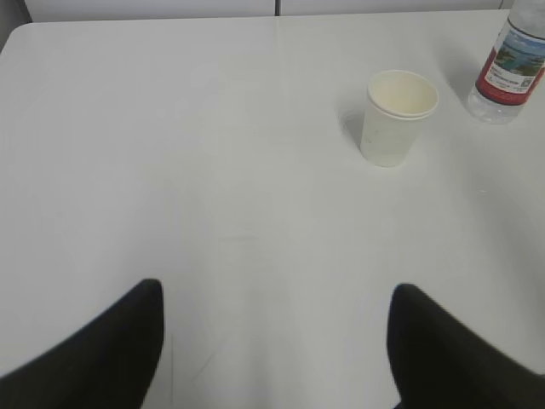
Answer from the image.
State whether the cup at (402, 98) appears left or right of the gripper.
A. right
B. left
A. right
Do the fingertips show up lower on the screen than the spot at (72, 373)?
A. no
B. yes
A. no
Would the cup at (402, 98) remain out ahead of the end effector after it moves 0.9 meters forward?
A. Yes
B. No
B. No
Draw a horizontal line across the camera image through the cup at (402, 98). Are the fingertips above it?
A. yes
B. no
B. no
